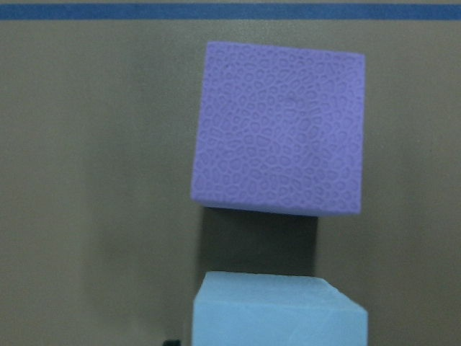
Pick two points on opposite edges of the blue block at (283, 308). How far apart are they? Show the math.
Actual size ≈ 5.9 cm
Opposite edges: (193, 308), (364, 308)
Size in pixels = 364 - 193 = 171 px
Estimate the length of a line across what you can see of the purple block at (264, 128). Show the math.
Actual size ≈ 6.0 cm
Opposite edges: (198, 122), (363, 137)
Size in pixels = sqrt((363 - 198)^2 + (137 - 122)^2) = 166 px
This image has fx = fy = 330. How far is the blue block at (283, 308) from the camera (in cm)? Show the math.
Distance = focal length * actual size / size in pixels = 330 * 5.9 / 171 = 11.4 cm
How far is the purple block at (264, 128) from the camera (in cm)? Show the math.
Distance = focal length * actual size / size in pixels = 330 * 6.0 / 166 = 11.9 cm
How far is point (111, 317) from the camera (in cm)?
17.0
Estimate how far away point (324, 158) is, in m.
0.119
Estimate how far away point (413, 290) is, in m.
0.170
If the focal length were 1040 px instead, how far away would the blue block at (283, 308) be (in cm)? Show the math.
Distance = focal length * actual size / size in pixels = 1040 * 5.9 / 171 = 35.9 cm
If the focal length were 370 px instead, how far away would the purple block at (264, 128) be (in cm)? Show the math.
Distance = focal length * actual size / size in pixels = 370 * 6.0 / 166 = 13.4 cm
